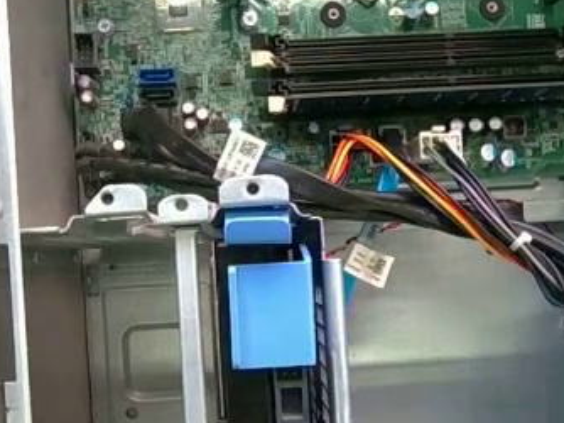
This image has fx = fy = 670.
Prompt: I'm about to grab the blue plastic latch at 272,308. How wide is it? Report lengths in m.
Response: 0.021 metres

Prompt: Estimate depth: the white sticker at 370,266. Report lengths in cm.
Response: 26.9 centimetres

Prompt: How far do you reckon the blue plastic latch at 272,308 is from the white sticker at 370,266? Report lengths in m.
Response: 0.110 metres

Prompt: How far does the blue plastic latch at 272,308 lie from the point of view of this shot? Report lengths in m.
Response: 0.166 metres

